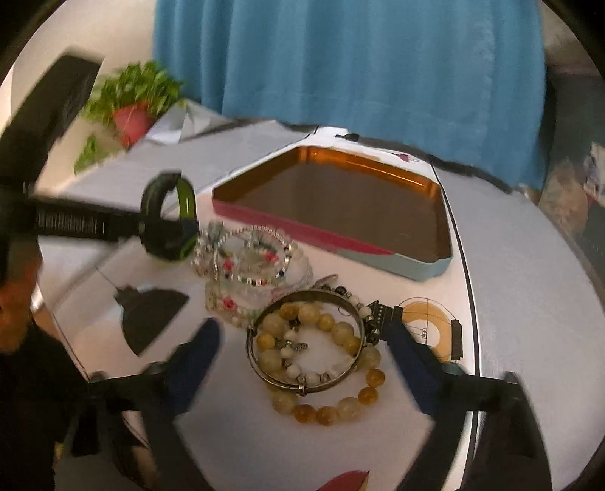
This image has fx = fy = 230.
Estimate the camera's range to the red pot @ (133, 126). Use centimeters.

Roughly 47.8 cm.

how far the spot at pixel (460, 277) from the red pot @ (133, 126)
Use centimeters.

Roughly 82.7 cm.

Based on this photo, what's the distance between the spot at pixel (264, 216) and the spot at pixel (180, 123), in centimeters?

Roughly 59.0 cm.

How far is the spot at pixel (354, 281) from where the picture was taken, in centimeters?

Roughly 16.9 cm.

Quick one: depth of the spot at pixel (264, 216), in centimeters?

Roughly 20.1 cm.

From the camera, how far is the spot at pixel (460, 277), in centimeters?

Roughly 17.5 cm.

